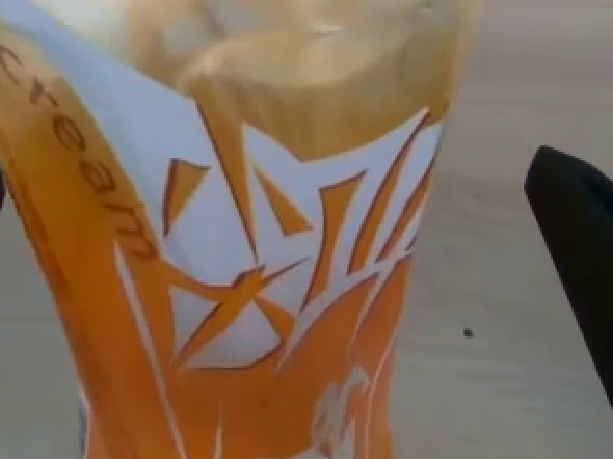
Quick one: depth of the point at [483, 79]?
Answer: ~0.299 metres
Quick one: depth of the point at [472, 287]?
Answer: ~0.216 metres
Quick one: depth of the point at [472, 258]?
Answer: ~0.223 metres
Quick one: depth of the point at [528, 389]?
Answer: ~0.195 metres
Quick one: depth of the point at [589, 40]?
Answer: ~0.328 metres
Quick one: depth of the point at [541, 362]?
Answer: ~0.201 metres
